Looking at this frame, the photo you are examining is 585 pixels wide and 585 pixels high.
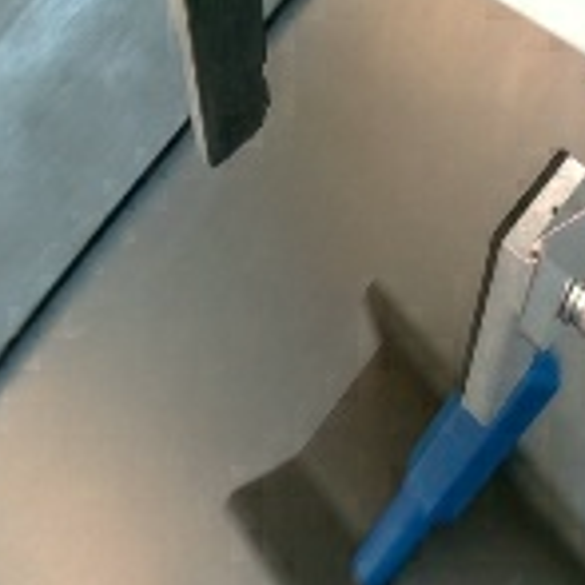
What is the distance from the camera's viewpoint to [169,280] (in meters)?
0.321

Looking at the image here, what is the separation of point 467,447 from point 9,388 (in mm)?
248

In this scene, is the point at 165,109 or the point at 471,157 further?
the point at 165,109

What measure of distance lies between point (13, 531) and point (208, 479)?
10.5 cm

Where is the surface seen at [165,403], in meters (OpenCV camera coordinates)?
(-0.062, 0.041, 0.301)

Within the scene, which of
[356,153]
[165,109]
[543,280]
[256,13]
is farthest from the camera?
[165,109]

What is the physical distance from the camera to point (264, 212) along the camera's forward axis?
12.48 inches

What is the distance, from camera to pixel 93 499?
0.973 ft

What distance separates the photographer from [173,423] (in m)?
0.297

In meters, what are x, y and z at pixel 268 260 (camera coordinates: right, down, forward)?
(-0.011, -0.011, 0.308)

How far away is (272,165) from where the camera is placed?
32.4 cm

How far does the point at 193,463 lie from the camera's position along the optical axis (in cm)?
28.8

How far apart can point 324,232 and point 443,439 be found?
5.02 inches

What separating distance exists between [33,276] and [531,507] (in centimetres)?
25.7

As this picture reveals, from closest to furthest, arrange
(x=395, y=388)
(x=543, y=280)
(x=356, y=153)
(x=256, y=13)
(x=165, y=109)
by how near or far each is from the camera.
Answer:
(x=543, y=280), (x=256, y=13), (x=395, y=388), (x=356, y=153), (x=165, y=109)

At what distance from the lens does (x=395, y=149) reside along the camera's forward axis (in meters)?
0.307

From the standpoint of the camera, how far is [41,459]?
31.2 cm

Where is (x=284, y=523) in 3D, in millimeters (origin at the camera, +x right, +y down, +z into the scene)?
(-3, 68, 238)

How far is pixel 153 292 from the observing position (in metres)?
0.322

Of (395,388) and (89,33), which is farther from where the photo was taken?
(89,33)

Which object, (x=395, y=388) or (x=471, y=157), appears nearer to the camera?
(x=395, y=388)

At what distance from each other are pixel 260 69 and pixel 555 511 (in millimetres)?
135

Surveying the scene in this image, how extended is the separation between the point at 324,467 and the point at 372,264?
7.6 cm
